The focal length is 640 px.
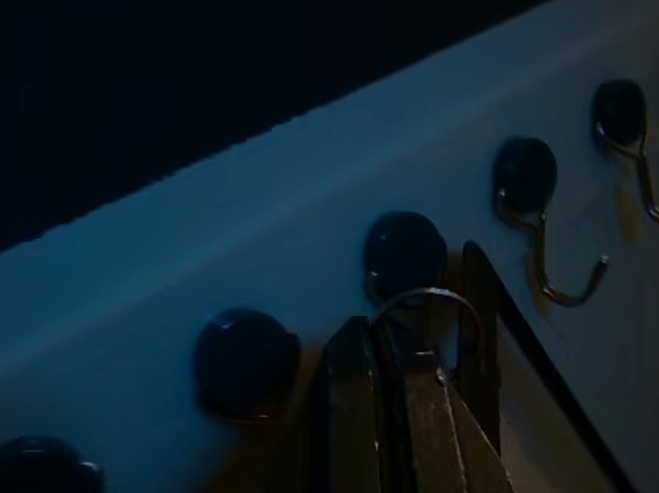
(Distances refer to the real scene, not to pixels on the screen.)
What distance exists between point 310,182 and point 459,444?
0.059 m

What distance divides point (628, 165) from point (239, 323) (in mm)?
118

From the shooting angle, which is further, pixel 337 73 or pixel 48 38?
pixel 337 73

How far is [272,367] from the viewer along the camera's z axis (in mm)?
111

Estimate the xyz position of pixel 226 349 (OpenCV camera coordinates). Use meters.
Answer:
(-0.017, 0.018, 0.108)

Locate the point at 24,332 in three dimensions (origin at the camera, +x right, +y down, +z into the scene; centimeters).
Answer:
(-4.4, 1.3, 9.1)

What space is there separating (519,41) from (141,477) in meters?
0.126

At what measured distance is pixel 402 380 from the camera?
3.39 inches

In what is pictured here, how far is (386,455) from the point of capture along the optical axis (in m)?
0.078

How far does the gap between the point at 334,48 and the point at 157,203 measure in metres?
0.049

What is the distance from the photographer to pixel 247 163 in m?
0.117

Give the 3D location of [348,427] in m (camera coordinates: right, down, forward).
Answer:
(0.002, 0.023, 0.079)

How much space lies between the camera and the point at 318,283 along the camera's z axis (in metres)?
0.119

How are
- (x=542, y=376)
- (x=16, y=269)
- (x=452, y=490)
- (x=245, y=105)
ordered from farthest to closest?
1. (x=542, y=376)
2. (x=245, y=105)
3. (x=16, y=269)
4. (x=452, y=490)

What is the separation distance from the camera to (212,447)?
108 mm

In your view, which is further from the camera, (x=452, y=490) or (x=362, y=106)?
(x=362, y=106)

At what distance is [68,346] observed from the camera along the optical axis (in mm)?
95

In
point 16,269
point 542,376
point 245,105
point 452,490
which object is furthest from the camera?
point 542,376

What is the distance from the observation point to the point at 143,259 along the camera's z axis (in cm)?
10.2

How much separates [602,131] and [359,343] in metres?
0.099

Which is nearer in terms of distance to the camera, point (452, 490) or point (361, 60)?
point (452, 490)

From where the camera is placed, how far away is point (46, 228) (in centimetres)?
10.1
